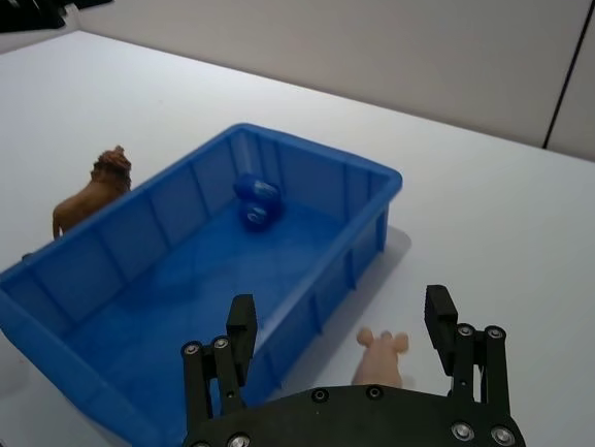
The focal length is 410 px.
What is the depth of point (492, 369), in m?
0.137
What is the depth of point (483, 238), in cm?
36.2
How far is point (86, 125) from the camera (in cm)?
56.4
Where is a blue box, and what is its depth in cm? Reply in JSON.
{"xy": [101, 308], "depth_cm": 31.7}
